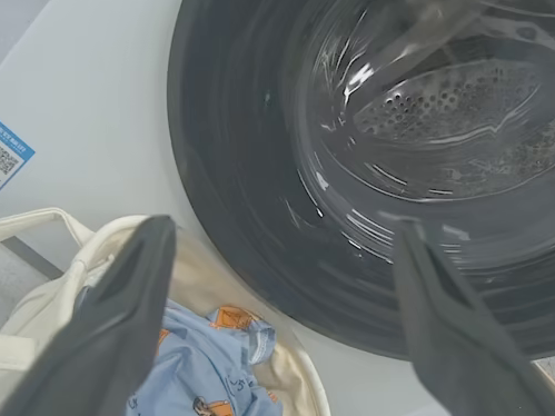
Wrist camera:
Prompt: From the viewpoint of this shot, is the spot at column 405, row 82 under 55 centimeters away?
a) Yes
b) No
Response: a

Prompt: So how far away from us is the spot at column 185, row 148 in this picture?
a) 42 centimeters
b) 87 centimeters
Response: a

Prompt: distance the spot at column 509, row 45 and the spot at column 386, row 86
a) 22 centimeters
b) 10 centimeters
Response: b

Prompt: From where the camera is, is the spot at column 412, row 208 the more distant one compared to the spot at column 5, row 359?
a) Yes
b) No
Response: a

